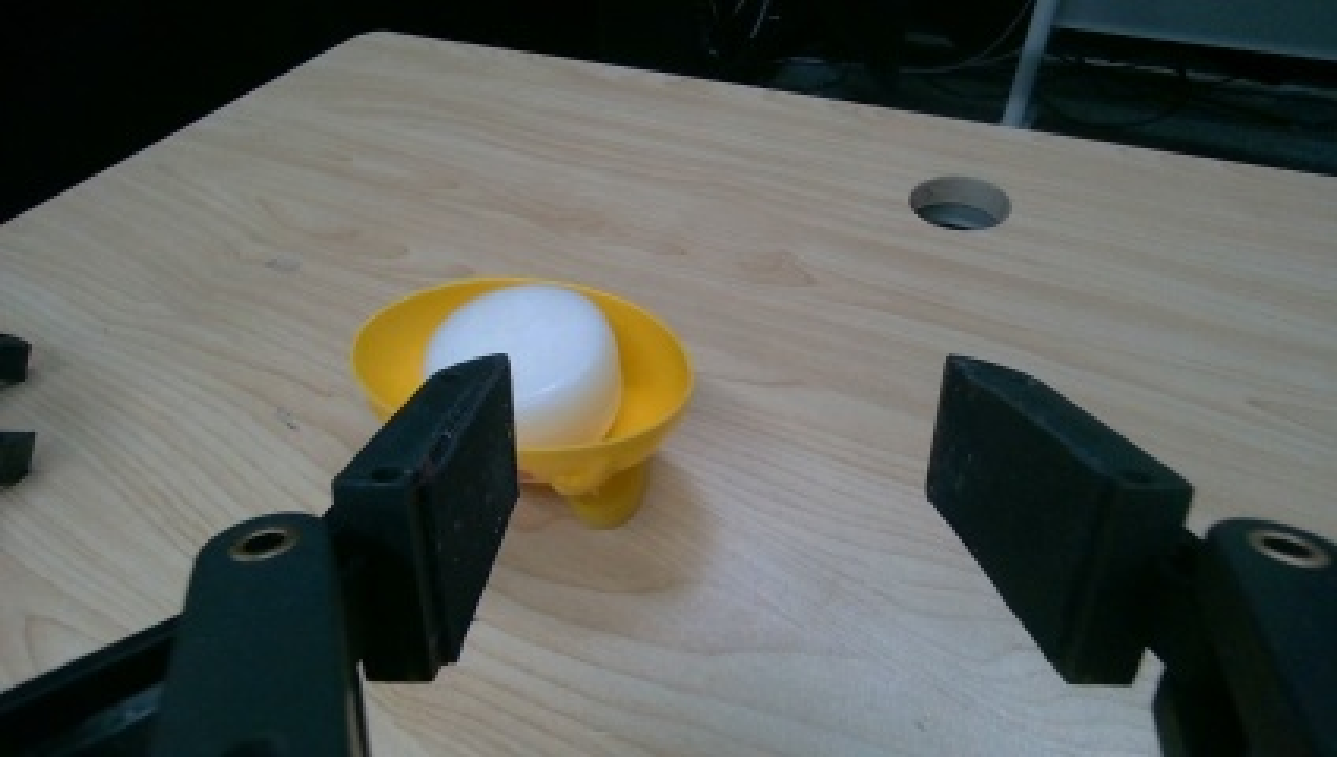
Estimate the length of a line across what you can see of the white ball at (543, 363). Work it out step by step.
Physical span ≈ 6.4 cm
Edge pixels: (468, 306), (613, 417)
Span in the image = √((613 - 468)² + (417 - 306)²) = 183 px
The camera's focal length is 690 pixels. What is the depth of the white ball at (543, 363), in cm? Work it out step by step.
Depth = focal length · physical span / span in the image = 690 · 6.4 / 183 = 24.1 cm
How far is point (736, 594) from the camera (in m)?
0.23
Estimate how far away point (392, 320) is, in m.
0.26
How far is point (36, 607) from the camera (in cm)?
25.1
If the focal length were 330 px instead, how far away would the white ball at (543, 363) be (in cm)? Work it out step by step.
Depth = focal length · physical span / span in the image = 330 · 6.4 / 183 = 11.5 cm
